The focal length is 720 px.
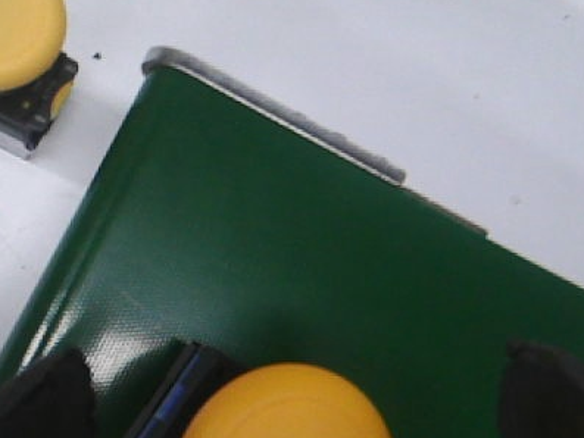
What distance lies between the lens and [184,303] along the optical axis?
0.642 feet

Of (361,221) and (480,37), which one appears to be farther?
(480,37)

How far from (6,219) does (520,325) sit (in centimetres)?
17.2

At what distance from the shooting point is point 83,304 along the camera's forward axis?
0.618ft

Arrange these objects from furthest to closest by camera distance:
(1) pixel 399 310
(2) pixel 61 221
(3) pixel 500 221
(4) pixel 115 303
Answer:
(3) pixel 500 221, (2) pixel 61 221, (1) pixel 399 310, (4) pixel 115 303

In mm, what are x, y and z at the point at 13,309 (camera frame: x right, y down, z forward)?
(-93, 30, 241)

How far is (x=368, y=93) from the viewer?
0.967 ft

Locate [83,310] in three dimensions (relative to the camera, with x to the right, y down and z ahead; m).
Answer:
(-0.054, 0.024, 0.188)

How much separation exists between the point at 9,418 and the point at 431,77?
24.8 centimetres

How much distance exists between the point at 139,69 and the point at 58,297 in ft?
0.359

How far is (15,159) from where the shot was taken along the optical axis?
249mm

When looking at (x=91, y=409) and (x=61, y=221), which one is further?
(x=61, y=221)

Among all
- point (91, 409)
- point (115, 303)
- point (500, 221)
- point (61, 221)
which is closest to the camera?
point (91, 409)

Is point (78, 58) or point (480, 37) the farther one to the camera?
point (480, 37)

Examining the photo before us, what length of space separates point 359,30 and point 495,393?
15.7 centimetres

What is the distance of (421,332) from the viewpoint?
21.5 centimetres

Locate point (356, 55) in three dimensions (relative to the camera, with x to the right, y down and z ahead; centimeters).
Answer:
(2.6, -6.7, 29.6)

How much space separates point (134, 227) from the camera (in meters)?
0.195

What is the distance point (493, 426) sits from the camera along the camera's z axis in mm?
218

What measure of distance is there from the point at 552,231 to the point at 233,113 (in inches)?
6.62

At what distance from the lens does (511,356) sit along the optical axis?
4.65 inches

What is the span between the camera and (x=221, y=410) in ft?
0.455

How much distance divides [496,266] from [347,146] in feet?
0.201
